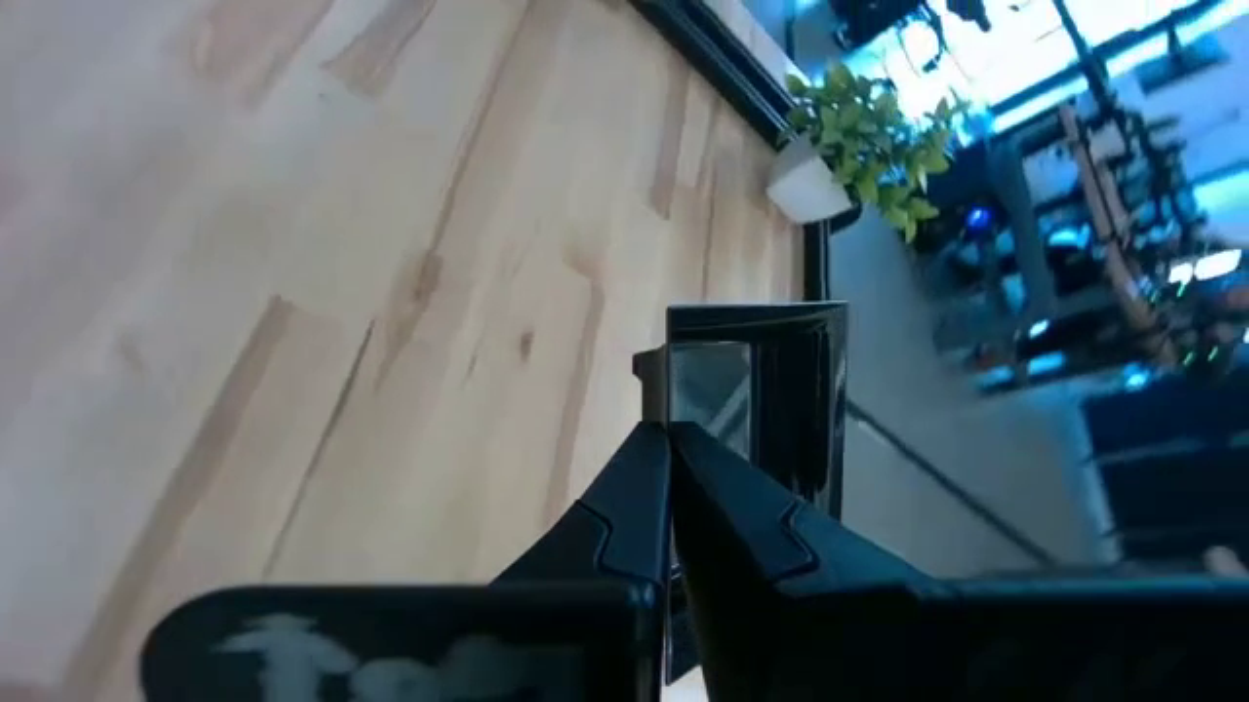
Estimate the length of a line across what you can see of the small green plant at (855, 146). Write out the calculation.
Actual span ~ 14.2 cm
Edges: (789, 124), (937, 173)
Span in pixels = sqrt((937 - 789)**2 + (173 - 124)**2) = 156 px
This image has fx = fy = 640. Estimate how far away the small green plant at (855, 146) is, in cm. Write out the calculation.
Depth = focal length * actual span / span in pixels = 640 * 14.2 / 156 = 58.3 cm
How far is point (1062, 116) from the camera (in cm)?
327.1
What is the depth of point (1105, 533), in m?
3.918
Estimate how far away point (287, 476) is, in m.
0.260
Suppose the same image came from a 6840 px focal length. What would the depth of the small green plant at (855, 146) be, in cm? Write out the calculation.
Depth = focal length * actual span / span in pixels = 6840 * 14.2 / 156 = 622.6 cm
